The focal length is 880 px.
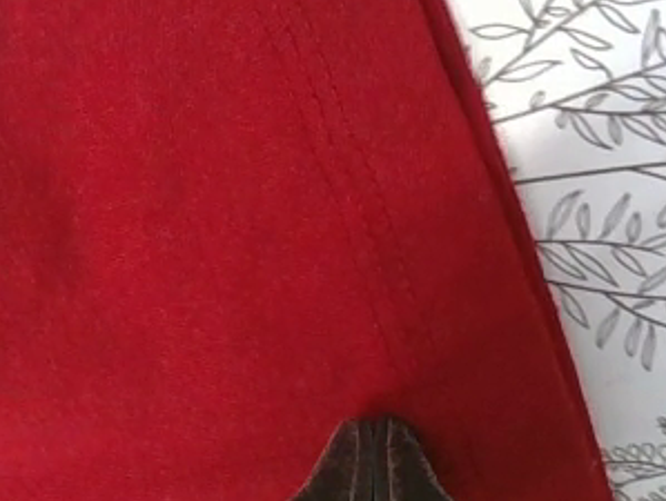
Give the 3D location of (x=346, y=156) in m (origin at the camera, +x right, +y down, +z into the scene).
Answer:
(0.002, -0.014, 0.137)

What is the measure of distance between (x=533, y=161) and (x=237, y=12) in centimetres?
5.0

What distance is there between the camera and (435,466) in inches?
5.73

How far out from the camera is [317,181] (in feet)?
0.458

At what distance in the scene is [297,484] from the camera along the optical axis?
0.509ft

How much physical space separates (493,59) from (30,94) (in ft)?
0.256

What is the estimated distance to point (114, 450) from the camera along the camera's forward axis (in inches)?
6.40

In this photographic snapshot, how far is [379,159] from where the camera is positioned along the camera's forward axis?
0.136m

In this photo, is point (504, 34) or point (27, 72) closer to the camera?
point (504, 34)

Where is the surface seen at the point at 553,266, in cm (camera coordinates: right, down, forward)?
(3.4, 0.2, 13.4)

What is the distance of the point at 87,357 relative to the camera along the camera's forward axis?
158 millimetres

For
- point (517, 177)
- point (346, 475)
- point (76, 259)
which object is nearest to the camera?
point (346, 475)

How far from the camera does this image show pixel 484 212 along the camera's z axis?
133mm

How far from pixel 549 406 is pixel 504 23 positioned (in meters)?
0.059

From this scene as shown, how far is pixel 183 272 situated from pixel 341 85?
0.042m

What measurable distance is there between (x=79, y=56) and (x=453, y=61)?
6.1 cm

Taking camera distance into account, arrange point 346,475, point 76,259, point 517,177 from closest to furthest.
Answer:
point 346,475, point 517,177, point 76,259

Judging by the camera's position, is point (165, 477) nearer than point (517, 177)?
No

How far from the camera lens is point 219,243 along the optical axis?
0.147m

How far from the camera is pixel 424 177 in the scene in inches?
5.30

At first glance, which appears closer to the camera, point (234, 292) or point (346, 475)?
point (346, 475)

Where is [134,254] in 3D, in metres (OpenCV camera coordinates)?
(-0.034, 0.001, 0.152)

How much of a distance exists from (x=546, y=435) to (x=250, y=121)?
0.226ft
